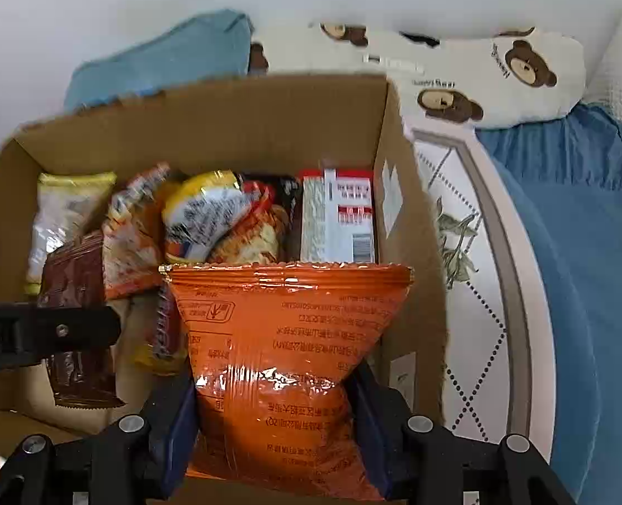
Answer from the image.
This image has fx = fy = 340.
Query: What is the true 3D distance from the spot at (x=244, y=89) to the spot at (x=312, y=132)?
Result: about 6.2 cm
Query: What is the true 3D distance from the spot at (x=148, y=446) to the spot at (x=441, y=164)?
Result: about 34.9 cm
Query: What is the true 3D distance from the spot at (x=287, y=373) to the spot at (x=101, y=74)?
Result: about 127.0 cm
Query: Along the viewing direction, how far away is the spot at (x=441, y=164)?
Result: about 33.3 cm
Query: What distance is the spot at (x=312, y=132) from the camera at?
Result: about 25.0 cm
